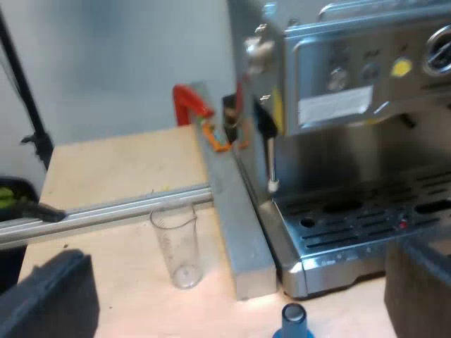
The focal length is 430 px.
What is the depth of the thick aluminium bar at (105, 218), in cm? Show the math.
True size ≈ 3.3 cm
Edge pixels: (103, 205), (107, 227)
Size in the image = √((107 - 103)² + (227 - 205)²) = 22 px
Depth = focal length · true size / size in the image = 430 · 3.3 / 22 = 64.5 cm
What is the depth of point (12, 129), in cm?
140.6
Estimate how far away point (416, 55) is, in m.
0.38
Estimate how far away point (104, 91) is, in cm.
139.5
